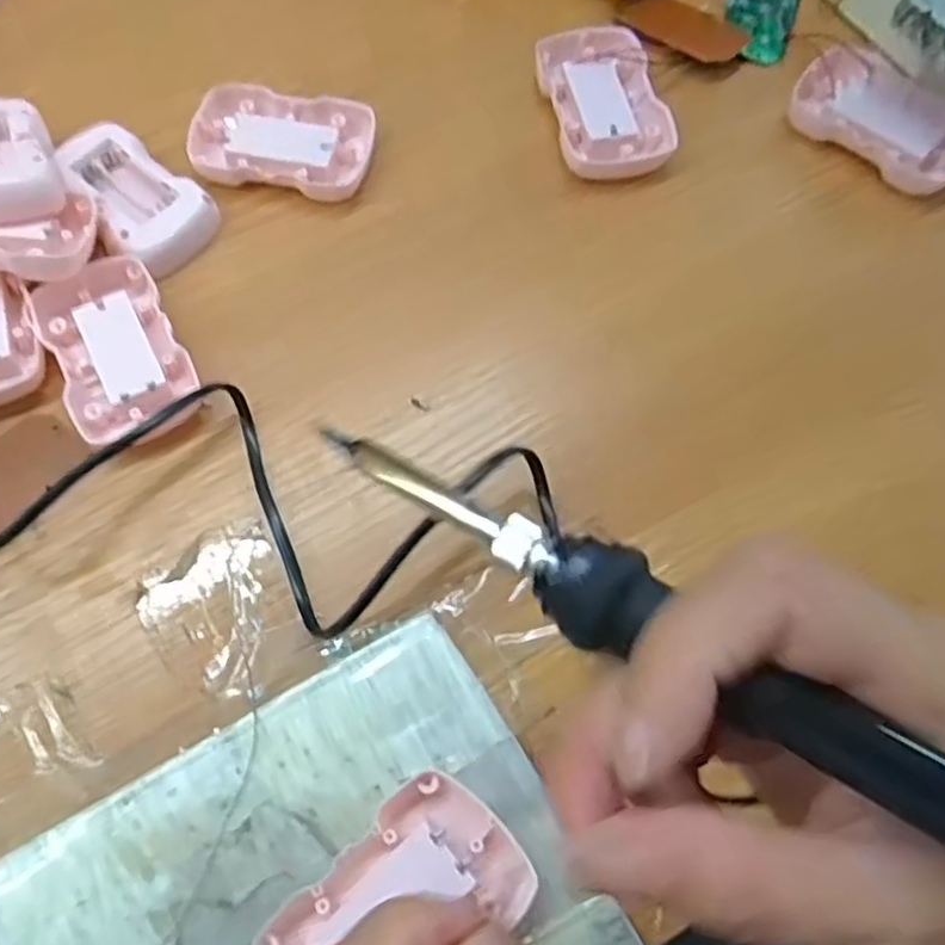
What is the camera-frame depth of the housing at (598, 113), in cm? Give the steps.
Edge pixels: (581, 28), (632, 180)
Real size across the view ≈ 8.1 cm
Size in pixels = √((632 - 581)² + (180 - 28)²) = 160 px
Focal length ≈ 800 px
Depth = focal length × real size / size in pixels = 800 × 8.1 / 160 = 40.5 cm
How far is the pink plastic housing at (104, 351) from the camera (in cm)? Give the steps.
Edge pixels: (79, 271), (146, 419)
Real size across the view ≈ 7.2 cm
Size in pixels = √((146 - 79)² + (419 - 271)²) = 162 px
Depth = focal length × real size / size in pixels = 800 × 7.2 / 162 = 35.6 cm
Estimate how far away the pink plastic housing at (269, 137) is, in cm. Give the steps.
Edge pixels: (188, 126), (371, 156)
Real size across the view ≈ 9.3 cm
Size in pixels = √((371 - 188)² + (156 - 126)²) = 185 px
Depth = focal length × real size / size in pixels = 800 × 9.3 / 185 = 40.2 cm
